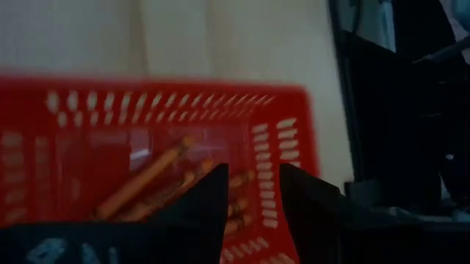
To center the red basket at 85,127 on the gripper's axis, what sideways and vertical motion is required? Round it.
left by 10 centimetres / up by 1 centimetre
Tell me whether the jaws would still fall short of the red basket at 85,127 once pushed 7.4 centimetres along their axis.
nope
